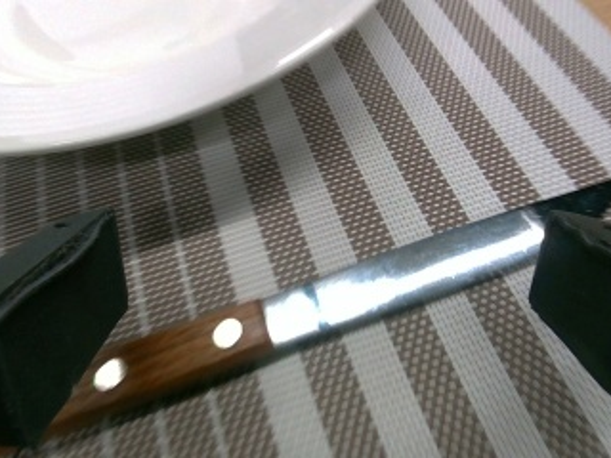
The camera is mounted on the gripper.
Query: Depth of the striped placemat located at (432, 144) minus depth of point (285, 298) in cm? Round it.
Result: The extra depth of the striped placemat located at (432, 144) over point (285, 298) is 2 centimeters.
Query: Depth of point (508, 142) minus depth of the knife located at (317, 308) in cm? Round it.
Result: The extra depth of point (508, 142) over the knife located at (317, 308) is 2 centimeters.
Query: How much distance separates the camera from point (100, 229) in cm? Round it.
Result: From where the picture was taken, point (100, 229) is about 8 centimeters away.
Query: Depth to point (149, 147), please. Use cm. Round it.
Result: The distance from the camera to point (149, 147) is 13 centimeters.
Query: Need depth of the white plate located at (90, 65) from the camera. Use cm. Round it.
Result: In this image, the depth of the white plate located at (90, 65) is roughly 14 centimeters.
